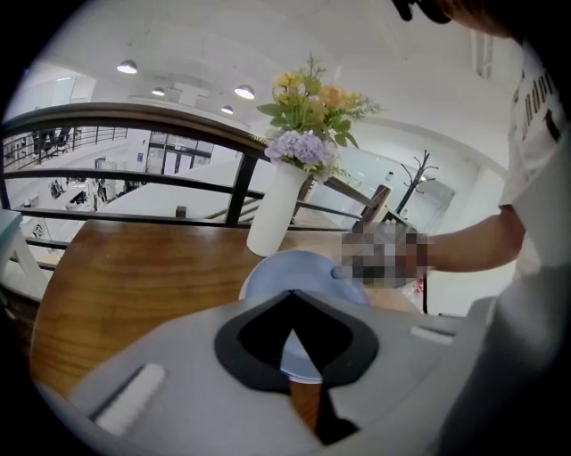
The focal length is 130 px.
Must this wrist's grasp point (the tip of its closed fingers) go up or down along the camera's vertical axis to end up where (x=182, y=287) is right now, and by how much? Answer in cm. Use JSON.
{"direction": "down", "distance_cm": 5.1}

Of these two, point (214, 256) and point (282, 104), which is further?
point (214, 256)

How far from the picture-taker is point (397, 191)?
105.03 inches

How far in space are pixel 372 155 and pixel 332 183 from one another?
3401 mm

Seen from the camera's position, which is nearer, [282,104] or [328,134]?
[282,104]

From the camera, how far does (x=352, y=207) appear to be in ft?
11.39

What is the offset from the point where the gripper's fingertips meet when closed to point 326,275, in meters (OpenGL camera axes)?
(0.084, -0.063, -0.192)

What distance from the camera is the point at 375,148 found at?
9.487 ft

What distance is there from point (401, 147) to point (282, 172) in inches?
152.89

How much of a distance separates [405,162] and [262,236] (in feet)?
12.59

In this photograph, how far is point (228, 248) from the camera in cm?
31.6

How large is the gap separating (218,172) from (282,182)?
192.6 cm

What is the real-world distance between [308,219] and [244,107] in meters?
5.00

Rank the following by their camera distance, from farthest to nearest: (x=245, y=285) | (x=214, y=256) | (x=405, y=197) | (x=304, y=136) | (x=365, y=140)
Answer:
(x=365, y=140)
(x=405, y=197)
(x=214, y=256)
(x=245, y=285)
(x=304, y=136)

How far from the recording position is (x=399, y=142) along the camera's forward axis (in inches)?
93.95

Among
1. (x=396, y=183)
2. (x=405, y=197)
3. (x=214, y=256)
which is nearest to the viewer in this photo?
(x=214, y=256)

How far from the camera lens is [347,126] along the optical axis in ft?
0.68

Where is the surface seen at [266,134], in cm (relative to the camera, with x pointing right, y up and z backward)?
(-4.4, 18.4, -23.7)

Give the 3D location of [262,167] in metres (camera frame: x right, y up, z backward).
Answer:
(-0.415, 0.958, -2.067)

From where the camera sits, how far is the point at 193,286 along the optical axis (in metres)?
0.20

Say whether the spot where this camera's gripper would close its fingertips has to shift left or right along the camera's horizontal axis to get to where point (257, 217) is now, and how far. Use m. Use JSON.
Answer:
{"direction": "left", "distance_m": 0.084}

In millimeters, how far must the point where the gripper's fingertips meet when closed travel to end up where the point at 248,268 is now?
211

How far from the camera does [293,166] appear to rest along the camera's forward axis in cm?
25.4

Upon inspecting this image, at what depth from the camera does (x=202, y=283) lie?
0.21 meters

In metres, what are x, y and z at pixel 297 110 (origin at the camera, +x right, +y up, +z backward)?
(0.016, 0.197, -0.187)

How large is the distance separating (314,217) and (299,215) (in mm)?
599

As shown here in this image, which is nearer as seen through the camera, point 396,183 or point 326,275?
point 326,275
